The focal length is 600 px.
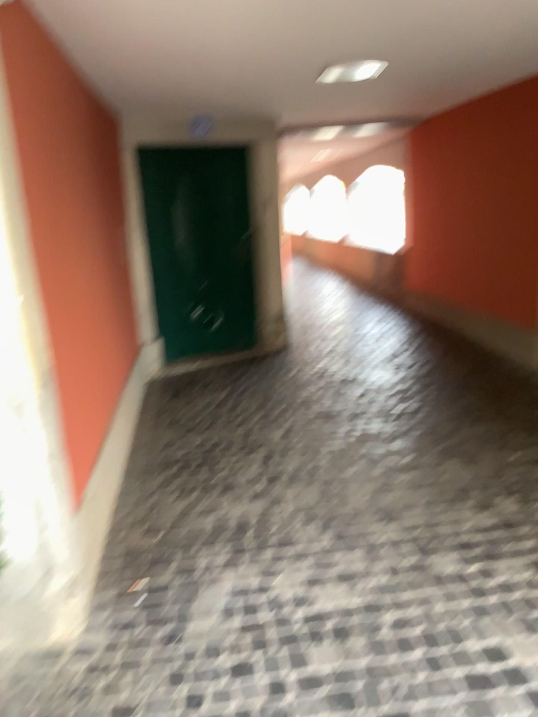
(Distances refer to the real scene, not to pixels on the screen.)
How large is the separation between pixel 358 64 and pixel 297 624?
9.74 feet

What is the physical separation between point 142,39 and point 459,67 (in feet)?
6.52

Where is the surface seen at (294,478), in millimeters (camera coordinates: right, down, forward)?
(126, 642, 3141)

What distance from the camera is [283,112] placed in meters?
4.62

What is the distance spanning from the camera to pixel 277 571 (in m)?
2.38

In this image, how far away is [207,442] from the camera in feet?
12.1

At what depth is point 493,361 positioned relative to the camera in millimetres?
4883

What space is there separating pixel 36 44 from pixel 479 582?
2640mm

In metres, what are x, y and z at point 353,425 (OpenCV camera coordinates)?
(0.52, 0.44, 3.79)

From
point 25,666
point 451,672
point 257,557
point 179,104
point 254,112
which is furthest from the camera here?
point 254,112

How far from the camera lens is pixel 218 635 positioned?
6.75 ft

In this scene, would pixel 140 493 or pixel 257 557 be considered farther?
pixel 140 493

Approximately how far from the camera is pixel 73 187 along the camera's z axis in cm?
283

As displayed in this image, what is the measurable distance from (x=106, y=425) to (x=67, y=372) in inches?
35.5

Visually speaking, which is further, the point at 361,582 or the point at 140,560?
the point at 140,560

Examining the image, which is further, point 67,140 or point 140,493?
point 140,493

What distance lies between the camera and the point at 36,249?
6.62ft

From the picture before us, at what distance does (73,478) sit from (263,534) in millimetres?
860

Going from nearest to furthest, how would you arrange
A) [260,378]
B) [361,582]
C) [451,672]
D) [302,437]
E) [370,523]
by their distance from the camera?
1. [451,672]
2. [361,582]
3. [370,523]
4. [302,437]
5. [260,378]

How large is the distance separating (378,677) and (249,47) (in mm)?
2771

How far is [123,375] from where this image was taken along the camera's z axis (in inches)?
167

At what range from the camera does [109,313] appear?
3701mm

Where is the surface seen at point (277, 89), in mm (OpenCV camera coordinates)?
(47, -1708, 3840)
